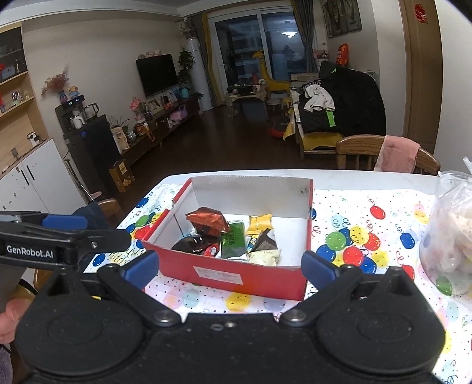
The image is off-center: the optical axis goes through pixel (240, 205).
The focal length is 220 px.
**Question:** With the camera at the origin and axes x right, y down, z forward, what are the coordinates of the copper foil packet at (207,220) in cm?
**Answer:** (-4.6, 3.7, 40.9)

